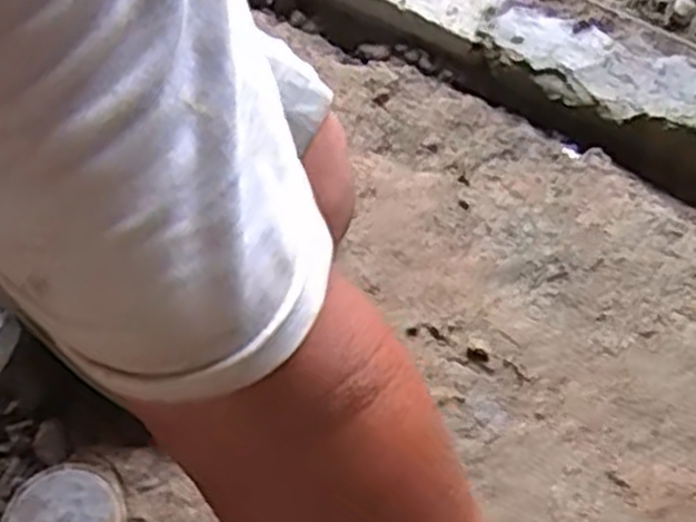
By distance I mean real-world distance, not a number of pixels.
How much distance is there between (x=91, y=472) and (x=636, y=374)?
45.4cm

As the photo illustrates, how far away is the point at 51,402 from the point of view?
2.326ft

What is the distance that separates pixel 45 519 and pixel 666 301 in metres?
0.552

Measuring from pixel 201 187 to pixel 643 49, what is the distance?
0.785 meters

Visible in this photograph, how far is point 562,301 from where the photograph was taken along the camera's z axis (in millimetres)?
762

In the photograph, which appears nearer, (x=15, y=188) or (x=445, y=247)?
(x=15, y=188)

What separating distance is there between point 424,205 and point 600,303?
182 mm

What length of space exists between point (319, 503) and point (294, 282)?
0.275 ft

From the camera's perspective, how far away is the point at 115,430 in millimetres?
699

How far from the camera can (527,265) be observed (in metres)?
0.779

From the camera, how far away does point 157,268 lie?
0.230 meters

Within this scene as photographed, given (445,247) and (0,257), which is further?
(445,247)

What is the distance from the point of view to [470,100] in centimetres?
89.5

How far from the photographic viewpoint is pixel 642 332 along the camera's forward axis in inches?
29.20

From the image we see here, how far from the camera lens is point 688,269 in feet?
2.542

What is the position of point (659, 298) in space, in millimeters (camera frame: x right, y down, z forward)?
(277, 34, 760)

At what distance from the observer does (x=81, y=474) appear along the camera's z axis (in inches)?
26.72

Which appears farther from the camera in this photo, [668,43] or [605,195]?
[668,43]

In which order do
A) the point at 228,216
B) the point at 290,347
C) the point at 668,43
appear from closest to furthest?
1. the point at 228,216
2. the point at 290,347
3. the point at 668,43

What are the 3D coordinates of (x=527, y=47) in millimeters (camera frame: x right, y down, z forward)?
(179, -210, 873)

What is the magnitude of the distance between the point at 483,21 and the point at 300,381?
701 millimetres

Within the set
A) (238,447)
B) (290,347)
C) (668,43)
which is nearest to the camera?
(290,347)

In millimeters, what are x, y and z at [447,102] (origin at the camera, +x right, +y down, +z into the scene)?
(101, -158, 886)
